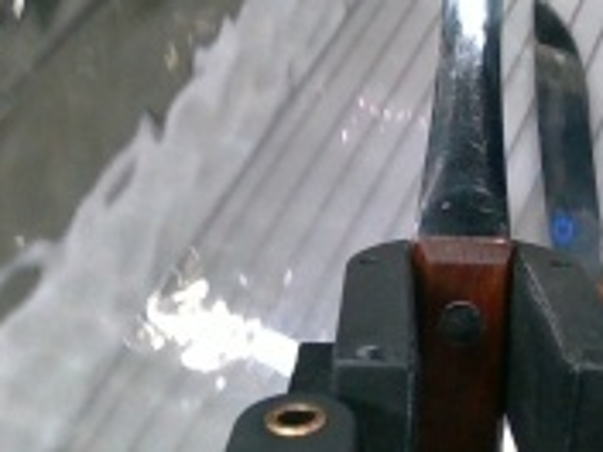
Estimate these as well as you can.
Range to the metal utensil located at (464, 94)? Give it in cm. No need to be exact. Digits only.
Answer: 9
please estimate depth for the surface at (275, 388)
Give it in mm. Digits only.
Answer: 178
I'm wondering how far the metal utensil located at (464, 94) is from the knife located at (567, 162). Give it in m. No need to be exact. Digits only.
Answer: 0.12
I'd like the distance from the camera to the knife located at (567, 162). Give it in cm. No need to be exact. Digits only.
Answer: 20
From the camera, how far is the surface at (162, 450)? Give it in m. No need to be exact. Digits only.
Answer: 0.18
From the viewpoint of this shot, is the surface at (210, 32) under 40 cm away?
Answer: Yes.
